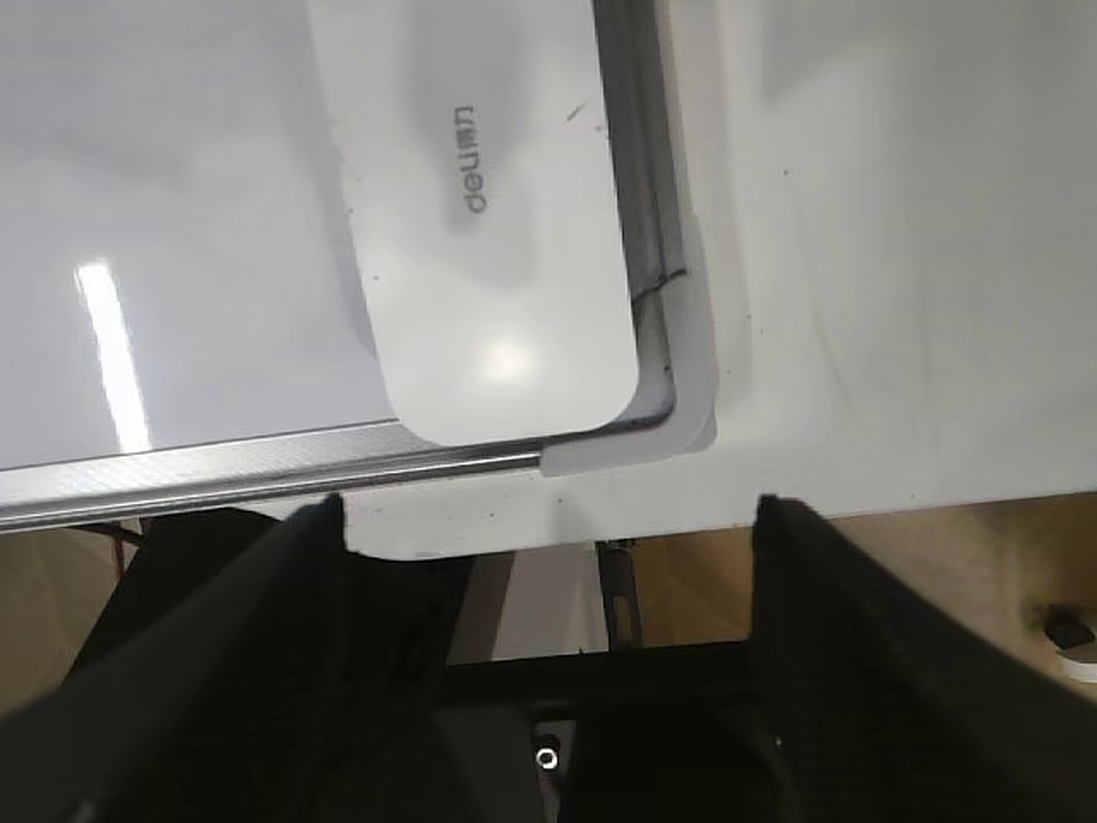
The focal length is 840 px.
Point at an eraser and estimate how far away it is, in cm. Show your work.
Pixel: (487, 239)
Edges: (350, 227), (616, 197)
Size in the image = √((616 − 350)² + (227 − 197)²) = 268 px
True size ≈ 6.0 cm
Depth = focal length × true size ÷ size in the image = 840 × 6.0 ÷ 268 = 18.8 cm
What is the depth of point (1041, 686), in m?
0.074
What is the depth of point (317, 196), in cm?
22.2
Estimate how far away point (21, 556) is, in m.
1.002
